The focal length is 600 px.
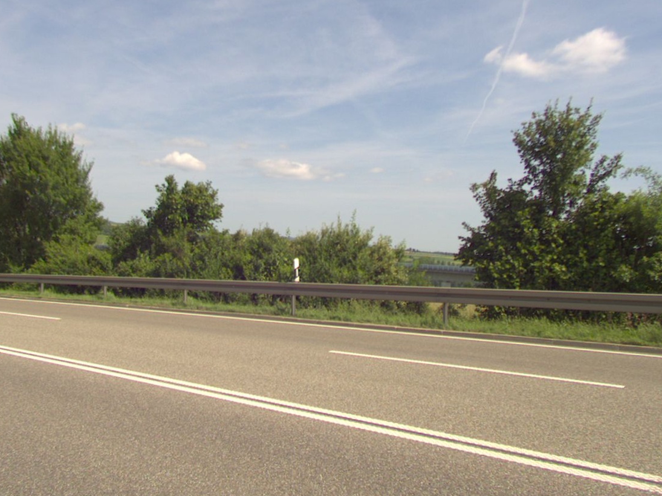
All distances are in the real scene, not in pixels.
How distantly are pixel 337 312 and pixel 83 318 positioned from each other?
6.63 m

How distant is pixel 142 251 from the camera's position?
2376 centimetres

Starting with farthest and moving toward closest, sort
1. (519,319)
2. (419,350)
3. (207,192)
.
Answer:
(207,192) → (519,319) → (419,350)

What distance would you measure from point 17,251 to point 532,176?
2410cm

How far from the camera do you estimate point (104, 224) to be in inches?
1183

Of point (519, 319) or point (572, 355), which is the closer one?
point (572, 355)

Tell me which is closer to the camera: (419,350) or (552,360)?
(552,360)

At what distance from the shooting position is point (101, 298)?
1933 centimetres

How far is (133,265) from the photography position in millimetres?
22042

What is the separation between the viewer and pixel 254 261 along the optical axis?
1901 centimetres

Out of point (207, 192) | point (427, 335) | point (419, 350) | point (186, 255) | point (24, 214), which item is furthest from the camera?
point (24, 214)

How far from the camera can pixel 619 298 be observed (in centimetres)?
1078

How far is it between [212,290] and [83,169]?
1562 cm

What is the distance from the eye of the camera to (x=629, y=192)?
13.7 metres

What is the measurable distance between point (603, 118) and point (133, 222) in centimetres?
1758

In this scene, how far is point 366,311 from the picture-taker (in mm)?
15908

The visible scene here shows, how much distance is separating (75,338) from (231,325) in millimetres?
3635

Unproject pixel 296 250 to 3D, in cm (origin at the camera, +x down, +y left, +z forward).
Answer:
(7, 111, 1892)

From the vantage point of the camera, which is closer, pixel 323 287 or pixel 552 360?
pixel 552 360

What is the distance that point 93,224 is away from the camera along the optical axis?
30.1 m

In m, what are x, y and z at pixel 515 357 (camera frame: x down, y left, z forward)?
(1.58, -2.71, 9.30)

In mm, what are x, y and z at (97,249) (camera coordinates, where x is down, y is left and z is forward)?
(82, 10033, 24942)

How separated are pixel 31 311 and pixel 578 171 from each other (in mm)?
14889
